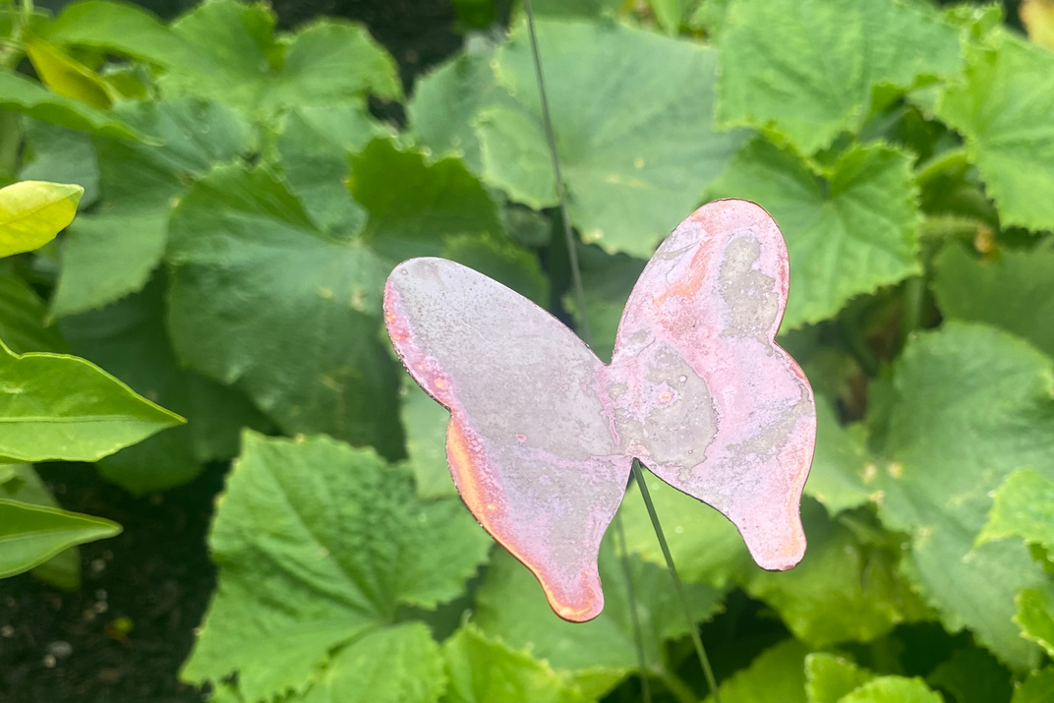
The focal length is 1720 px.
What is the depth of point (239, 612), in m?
0.58
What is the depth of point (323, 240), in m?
0.65
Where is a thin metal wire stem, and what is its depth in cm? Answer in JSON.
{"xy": [581, 308], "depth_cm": 44.2}
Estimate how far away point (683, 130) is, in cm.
62.8
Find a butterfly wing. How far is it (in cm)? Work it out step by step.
Pixel: (720, 376)
Edge pixels: (693, 216), (761, 565)
Size in the image = √((761 - 693)² + (565 - 216)²) = 356 px
True size ≈ 6.7 cm
Distance from the camera = focal length × true size / size in the image = 1720 × 6.7 / 356 = 32.4 cm
